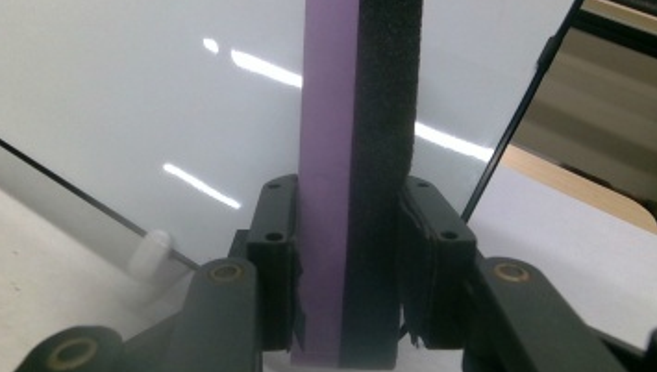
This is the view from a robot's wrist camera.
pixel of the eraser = (361, 147)
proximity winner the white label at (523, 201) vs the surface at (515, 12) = White label not found
